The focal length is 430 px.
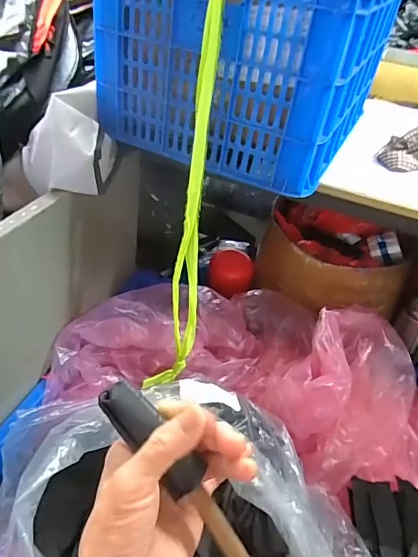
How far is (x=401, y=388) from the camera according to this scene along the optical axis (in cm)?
78.3

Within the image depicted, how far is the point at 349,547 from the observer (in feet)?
2.029

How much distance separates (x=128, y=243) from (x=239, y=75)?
0.445 metres

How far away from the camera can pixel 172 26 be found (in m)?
0.619

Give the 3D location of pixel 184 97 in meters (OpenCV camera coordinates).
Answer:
(-0.040, -0.289, 0.674)

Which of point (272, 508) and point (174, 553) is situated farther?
point (272, 508)

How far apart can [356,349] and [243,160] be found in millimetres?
406

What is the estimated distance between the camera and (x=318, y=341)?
785 mm

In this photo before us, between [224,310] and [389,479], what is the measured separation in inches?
16.44

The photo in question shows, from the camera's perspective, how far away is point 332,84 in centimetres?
57.3

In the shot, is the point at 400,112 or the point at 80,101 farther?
the point at 400,112

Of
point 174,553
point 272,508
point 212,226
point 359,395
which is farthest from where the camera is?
point 212,226

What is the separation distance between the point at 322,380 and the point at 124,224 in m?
0.481

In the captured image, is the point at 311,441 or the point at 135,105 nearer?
the point at 135,105

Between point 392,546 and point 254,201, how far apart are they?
3.407 feet

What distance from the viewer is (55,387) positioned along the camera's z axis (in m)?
0.789

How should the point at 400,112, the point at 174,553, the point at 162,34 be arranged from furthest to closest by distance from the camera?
the point at 400,112 → the point at 162,34 → the point at 174,553

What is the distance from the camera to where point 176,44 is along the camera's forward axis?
632 mm

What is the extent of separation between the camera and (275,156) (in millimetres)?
658

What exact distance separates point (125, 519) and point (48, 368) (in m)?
0.590

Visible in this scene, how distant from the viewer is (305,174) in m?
0.658

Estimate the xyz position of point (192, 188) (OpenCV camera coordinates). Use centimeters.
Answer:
(-2.5, -13.8, 64.9)

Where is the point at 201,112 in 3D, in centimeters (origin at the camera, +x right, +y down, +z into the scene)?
(-1.0, -23.6, 59.9)
